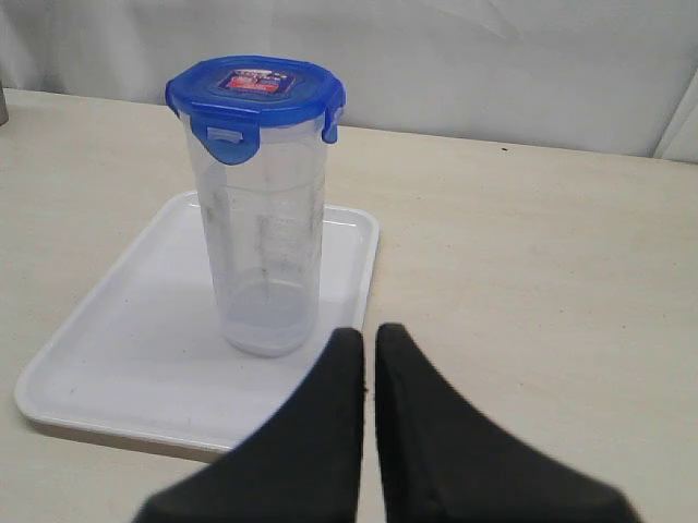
Range to the point at (459, 133)? Report lengths in mm. Leave out the unit. 690
Is the point at (340, 202) less than 710 mm away from where the picture was taken? Reply YES or NO. YES
Compute the depth of the point at (625, 327) in camera coordinates. Report lengths in mm. Leave out the unit. 408
How distant is the point at (311, 440) from the point at (274, 338)? Report lengths in mm. Leave out the unit. 299
Checking: how far is the point at (311, 440) from my camera right now? Report lengths in mm. Leave out the unit. 70
The point at (468, 125) and the point at (274, 338): which one is nearer to the camera? point at (274, 338)
